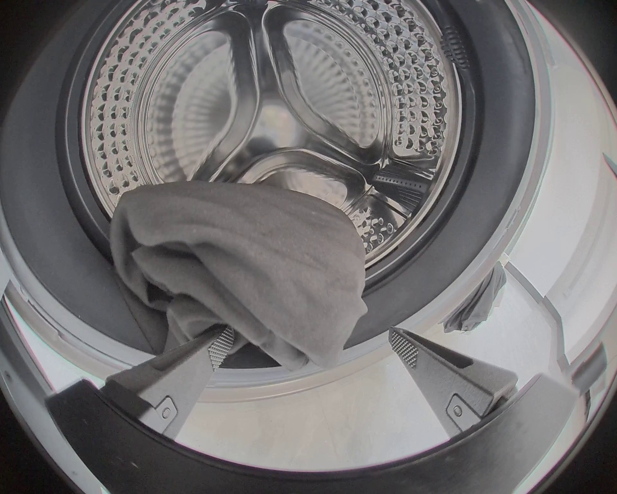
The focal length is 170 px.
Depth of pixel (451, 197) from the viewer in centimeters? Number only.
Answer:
12.2
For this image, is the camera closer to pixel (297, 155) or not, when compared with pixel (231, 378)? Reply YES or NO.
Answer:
NO.
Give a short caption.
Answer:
Gripper at a washer with grey cloth
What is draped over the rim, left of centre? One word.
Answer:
Cloth
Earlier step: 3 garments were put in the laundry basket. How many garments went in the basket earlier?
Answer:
3 garments
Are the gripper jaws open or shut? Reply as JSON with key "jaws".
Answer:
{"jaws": "open"}
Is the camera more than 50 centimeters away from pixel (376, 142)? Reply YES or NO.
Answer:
NO.
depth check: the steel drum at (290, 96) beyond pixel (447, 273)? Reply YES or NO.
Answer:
YES.
